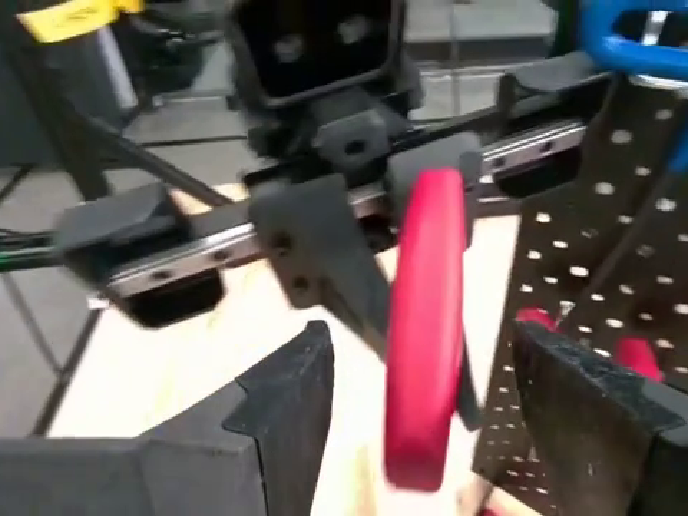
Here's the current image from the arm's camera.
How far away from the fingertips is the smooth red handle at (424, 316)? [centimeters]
1.8 centimeters

